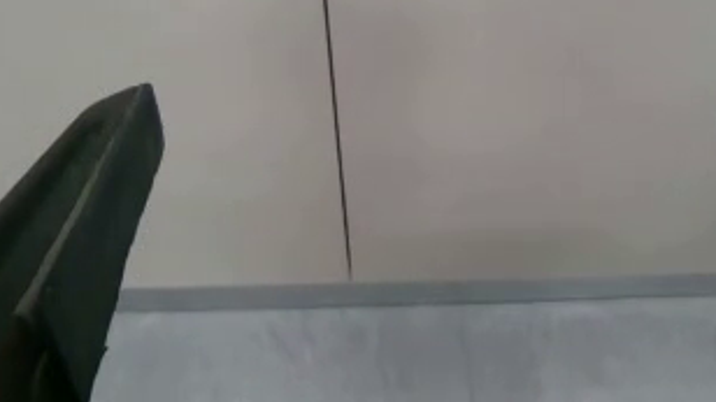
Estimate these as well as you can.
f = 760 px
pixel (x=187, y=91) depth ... 0.603 metres
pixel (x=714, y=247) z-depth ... 0.741 metres
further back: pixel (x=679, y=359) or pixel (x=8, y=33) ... pixel (x=679, y=359)
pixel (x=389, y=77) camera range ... 0.593 metres
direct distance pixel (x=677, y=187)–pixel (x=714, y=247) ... 0.105 metres
